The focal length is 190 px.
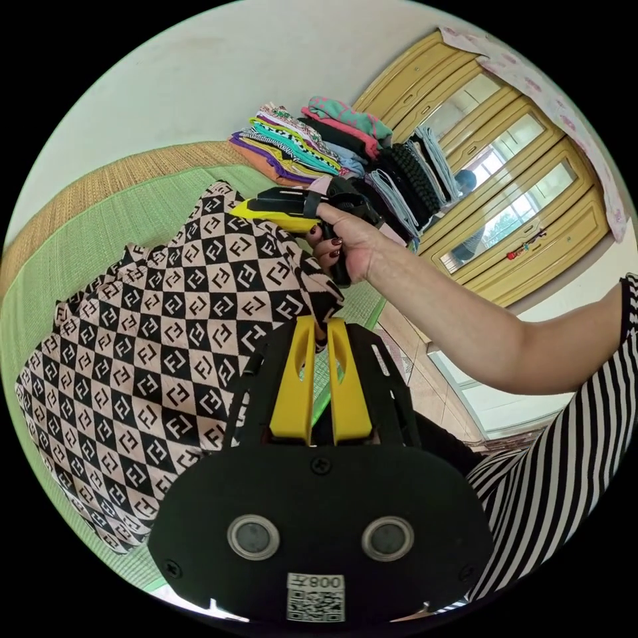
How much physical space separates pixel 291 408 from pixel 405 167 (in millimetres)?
942

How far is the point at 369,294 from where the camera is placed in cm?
45.2

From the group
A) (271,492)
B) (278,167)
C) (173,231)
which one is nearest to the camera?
(271,492)

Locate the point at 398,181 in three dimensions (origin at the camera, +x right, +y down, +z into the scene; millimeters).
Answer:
(334, -628, 635)

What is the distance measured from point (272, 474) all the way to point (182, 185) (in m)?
0.578

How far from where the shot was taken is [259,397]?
0.241 feet

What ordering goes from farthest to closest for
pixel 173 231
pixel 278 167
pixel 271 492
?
pixel 278 167 > pixel 173 231 > pixel 271 492

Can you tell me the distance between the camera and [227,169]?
1.353 ft

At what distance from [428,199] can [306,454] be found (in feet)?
3.022

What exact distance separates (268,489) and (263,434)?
22 millimetres

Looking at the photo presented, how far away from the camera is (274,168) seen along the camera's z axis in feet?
1.485

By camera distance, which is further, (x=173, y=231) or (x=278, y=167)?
(x=278, y=167)

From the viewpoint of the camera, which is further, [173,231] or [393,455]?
[173,231]

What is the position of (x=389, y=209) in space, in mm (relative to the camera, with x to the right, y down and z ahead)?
(300, -521, 710)

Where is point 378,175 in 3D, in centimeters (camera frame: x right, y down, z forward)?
(25.4, -67.4, 65.6)

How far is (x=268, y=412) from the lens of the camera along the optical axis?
6.8 centimetres

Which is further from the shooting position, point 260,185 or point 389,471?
point 260,185

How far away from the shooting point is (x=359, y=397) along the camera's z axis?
0.075m

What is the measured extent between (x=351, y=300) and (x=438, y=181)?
0.727 meters

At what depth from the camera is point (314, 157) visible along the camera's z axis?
0.482m

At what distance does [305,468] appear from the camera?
46 mm

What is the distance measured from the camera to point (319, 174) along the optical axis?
564 mm

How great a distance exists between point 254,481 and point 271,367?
2.04 inches
